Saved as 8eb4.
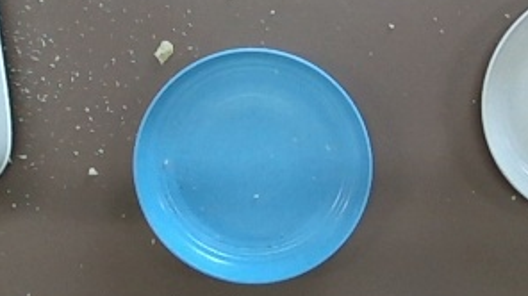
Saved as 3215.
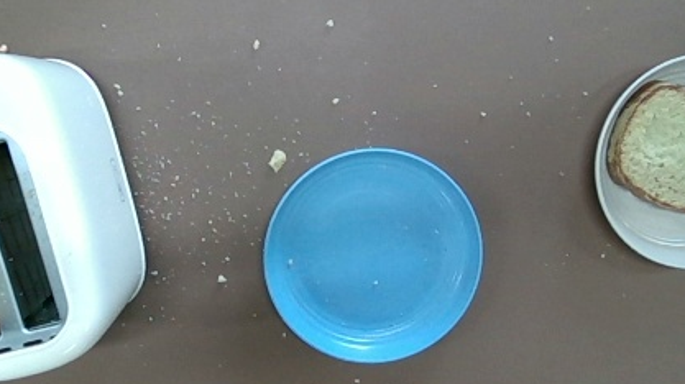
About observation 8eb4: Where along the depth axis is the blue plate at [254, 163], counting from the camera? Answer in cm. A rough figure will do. 59 cm.
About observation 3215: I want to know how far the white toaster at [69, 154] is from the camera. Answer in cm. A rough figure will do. 43 cm.
